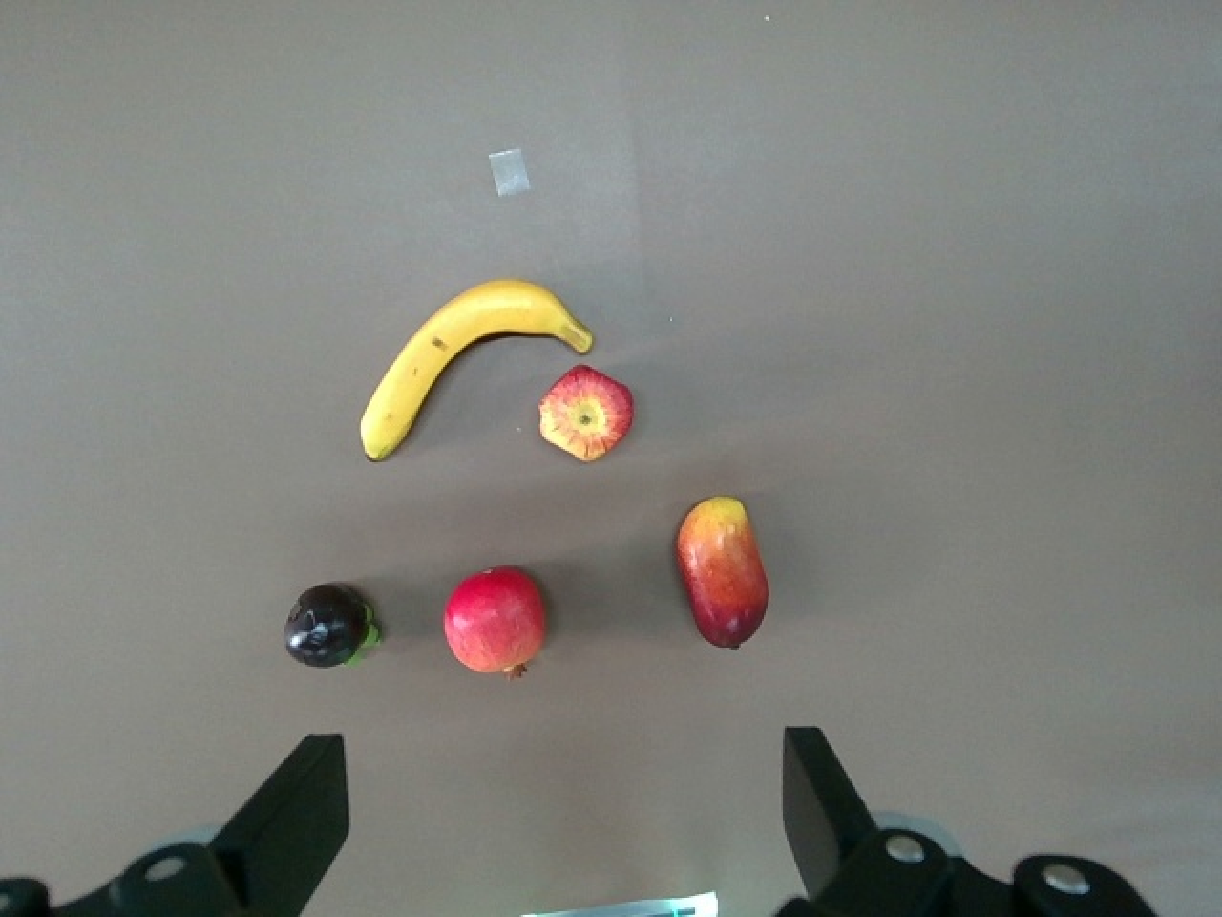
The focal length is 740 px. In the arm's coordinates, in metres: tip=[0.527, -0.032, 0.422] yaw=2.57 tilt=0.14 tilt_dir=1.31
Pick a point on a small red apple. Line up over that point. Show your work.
Small red apple: at (587, 413)
Where the gripper would land: (579, 442)
Gap right in the image ≈ 0.006 m
Gap up in the image ≈ 0.020 m
Image right, in the arm's axes = (cos(yaw), sin(yaw)) = (cos(2.57), sin(2.57)) = (-0.841, 0.541)
Image up, in the arm's axes = (-sin(yaw), cos(yaw)) = (-0.541, -0.841)
Move = gap right * image right + gap up * image up = 0.006 * (-0.841, 0.541) + 0.020 * (-0.541, -0.841) = (-0.016, -0.014) m
New position = tip + move = (0.527, -0.032) + (-0.016, -0.014) = (0.511, -0.046) m
Length of the move = sqrt((-0.016)^2 + (-0.014)^2) = 0.021 m
Lined up already (within 0.02 m)? 0.021 >= 0.02, so no
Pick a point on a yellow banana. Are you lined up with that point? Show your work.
Yellow banana: at (434, 350)
Where the gripper would land: (579, 442)
Gap right in the image ≈ -0.102 m
Gap up in the image ≈ 0.065 m
Image right, in the arm's axes = (cos(yaw), sin(yaw)) = (cos(2.57), sin(2.57)) = (-0.841, 0.541)
Image up, in the arm's axes = (-sin(yaw), cos(yaw)) = (-0.541, -0.841)
Move = gap right * image right + gap up * image up = -0.102 * (-0.841, 0.541) + 0.065 * (-0.541, -0.841) = (0.051, -0.110) m
New position = tip + move = (0.527, -0.032) + (0.051, -0.110) = (0.578, -0.142) m
Length of the move = sqrt(0.051^2 + (-0.110)^2) = 0.121 m
Lined up (within 0.02 m)? 0.121 >= 0.02, so no
